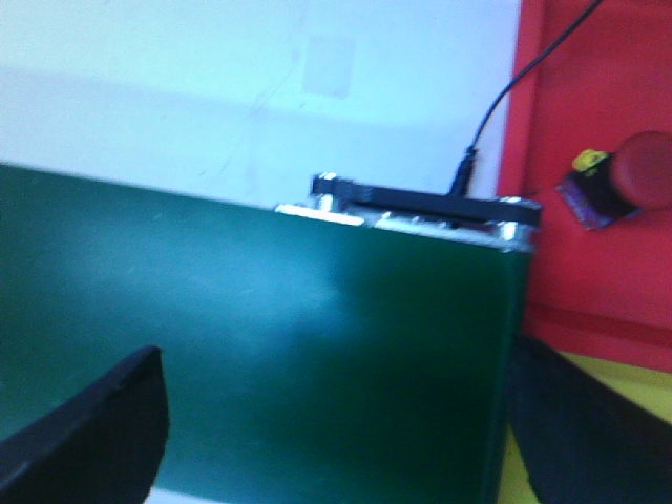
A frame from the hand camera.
> If the gripper were to line up with the red tray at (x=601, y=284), would it shift left or right?
Right, judging by the image.
> Along the direction of approach, how far does the red tray lie ahead of the tips? Use inches.
7.3 inches ahead.
